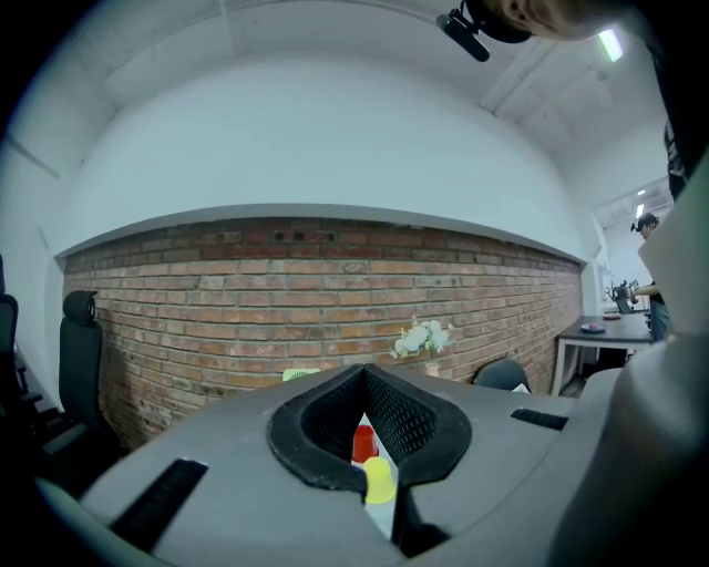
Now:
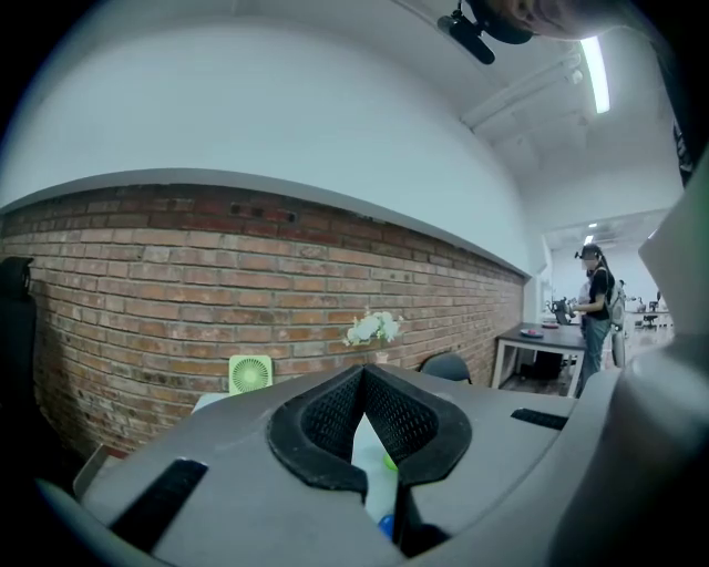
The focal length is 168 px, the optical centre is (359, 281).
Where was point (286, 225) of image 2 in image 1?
[327, 244]
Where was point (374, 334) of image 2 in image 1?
[423, 345]
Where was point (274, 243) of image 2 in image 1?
[317, 263]
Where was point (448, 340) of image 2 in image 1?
[503, 345]
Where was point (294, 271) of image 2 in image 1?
[338, 288]
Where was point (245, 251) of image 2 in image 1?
[292, 273]
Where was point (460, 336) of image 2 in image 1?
[516, 339]
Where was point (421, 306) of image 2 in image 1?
[472, 310]
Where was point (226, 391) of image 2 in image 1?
hidden
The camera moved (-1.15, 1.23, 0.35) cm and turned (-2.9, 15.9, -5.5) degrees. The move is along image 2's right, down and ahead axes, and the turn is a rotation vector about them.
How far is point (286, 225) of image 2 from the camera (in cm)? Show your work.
In image 1: (327, 244)
Lens distortion: small
Corrected for the turn = (327, 244) rotated by (2.9, -15.9, 5.5) degrees = (279, 225)
Shift in x = 279 - 286 = -7 px, too small to triangulate
Depth by eye ≈ 54.1 cm
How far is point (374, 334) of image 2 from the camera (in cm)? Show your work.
In image 1: (423, 345)
Lens distortion: small
Corrected for the turn = (423, 345) rotated by (2.9, -15.9, 5.5) degrees = (368, 335)
Shift in x = 368 - 374 = -6 px, too small to triangulate
Depth by eye ≈ 54.2 cm
